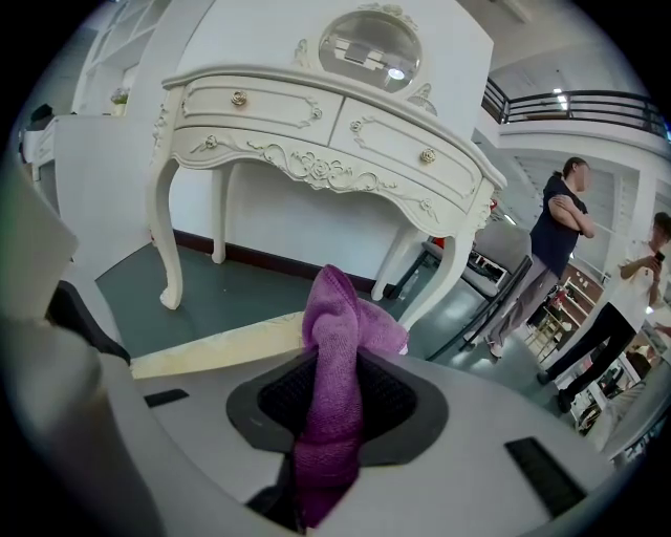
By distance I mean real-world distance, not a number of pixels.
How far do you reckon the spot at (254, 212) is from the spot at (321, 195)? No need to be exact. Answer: 35 centimetres
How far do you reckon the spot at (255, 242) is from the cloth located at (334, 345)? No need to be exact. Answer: 87 centimetres
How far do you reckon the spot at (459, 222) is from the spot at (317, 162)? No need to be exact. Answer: 40 centimetres
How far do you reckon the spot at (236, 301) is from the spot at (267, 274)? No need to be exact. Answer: 25 centimetres
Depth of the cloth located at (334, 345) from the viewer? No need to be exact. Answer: 10 centimetres
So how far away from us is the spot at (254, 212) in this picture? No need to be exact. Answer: 72 centimetres
